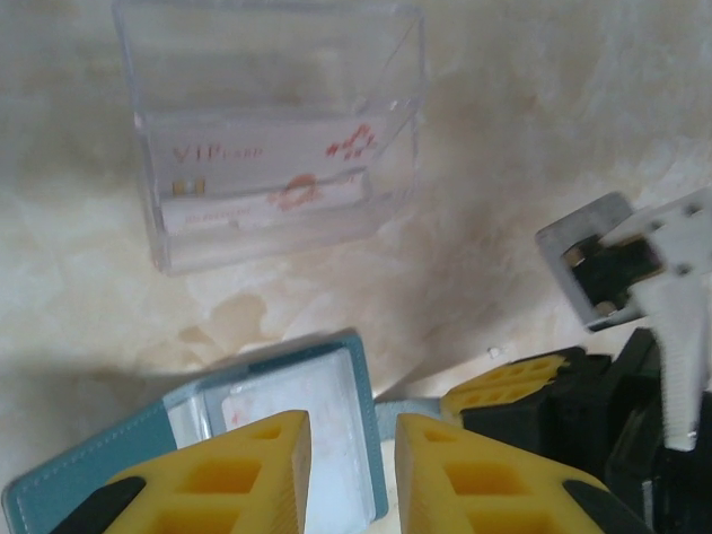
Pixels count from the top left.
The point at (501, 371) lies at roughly 218 mm from the camera.
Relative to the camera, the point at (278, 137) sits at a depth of 157 mm.
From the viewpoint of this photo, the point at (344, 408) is 215 mm away.
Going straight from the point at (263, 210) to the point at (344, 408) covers 102 mm.
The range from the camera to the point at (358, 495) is 222 mm.
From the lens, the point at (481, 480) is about 72 mm away.
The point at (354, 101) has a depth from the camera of 220 mm.
